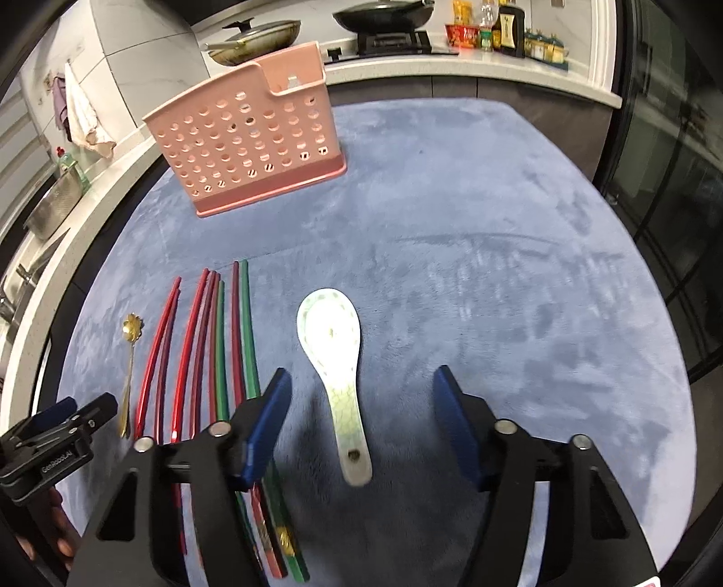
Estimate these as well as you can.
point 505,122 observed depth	0.316 m.
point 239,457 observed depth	0.065 m.
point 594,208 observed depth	0.203 m.
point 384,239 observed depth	0.212 m.
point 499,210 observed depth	0.214 m.
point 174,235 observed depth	0.277 m.
